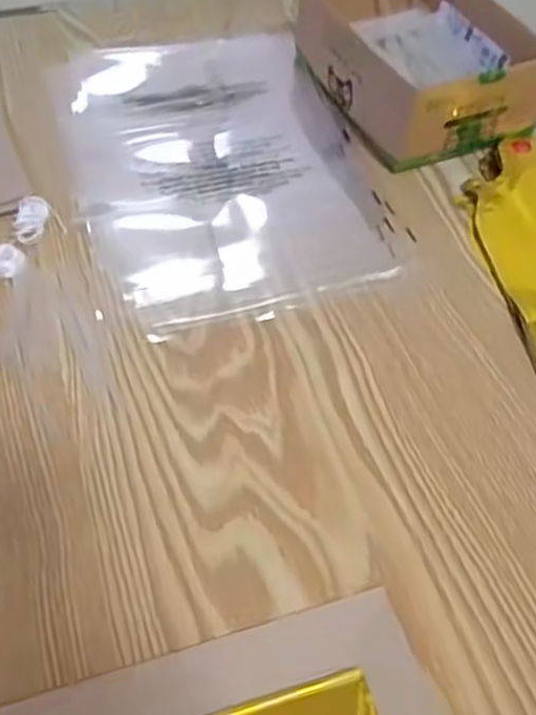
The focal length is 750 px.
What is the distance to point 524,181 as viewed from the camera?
0.551 metres

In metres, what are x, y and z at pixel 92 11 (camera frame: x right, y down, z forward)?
(-0.167, -0.331, 0.694)

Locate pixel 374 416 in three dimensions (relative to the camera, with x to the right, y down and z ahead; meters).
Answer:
(0.060, 0.033, 0.428)

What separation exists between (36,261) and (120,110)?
0.585 ft

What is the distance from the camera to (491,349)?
46.0 cm

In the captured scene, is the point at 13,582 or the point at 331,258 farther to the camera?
the point at 331,258

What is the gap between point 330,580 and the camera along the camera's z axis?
368mm

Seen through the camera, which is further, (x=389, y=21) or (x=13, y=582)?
(x=389, y=21)

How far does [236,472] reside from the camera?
0.400 m

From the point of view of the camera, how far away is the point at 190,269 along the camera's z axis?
492 mm

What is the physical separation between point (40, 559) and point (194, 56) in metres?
0.465

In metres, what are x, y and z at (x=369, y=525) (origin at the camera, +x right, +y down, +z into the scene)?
(0.051, 0.084, 0.386)

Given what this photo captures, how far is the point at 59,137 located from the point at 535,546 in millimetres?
436

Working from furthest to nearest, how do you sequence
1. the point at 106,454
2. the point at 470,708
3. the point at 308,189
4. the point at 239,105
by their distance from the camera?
the point at 239,105
the point at 308,189
the point at 106,454
the point at 470,708

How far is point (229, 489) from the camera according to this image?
0.394m

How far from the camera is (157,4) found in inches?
28.20

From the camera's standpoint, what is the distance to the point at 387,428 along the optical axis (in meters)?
0.423

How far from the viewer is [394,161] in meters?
0.557

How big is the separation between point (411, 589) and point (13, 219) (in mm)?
345

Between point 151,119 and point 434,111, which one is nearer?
point 434,111

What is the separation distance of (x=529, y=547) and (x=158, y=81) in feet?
1.510

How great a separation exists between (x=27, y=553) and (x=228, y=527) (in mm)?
99

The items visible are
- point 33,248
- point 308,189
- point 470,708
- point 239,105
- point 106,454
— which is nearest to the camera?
point 470,708
